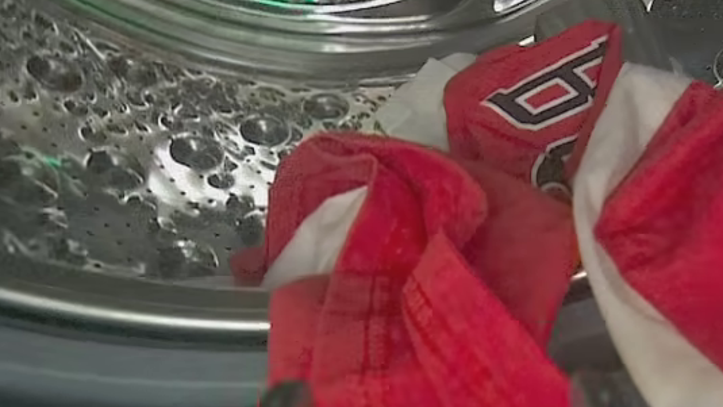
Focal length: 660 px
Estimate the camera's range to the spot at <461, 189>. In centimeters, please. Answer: Looks like 17.0cm.
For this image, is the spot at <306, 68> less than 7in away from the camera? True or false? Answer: false
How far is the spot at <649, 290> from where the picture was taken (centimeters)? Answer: Roughly 13.0cm.
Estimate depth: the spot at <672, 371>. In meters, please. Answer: I'd estimate 0.116m.
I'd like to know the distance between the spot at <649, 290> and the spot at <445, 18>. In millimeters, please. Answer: ~281mm
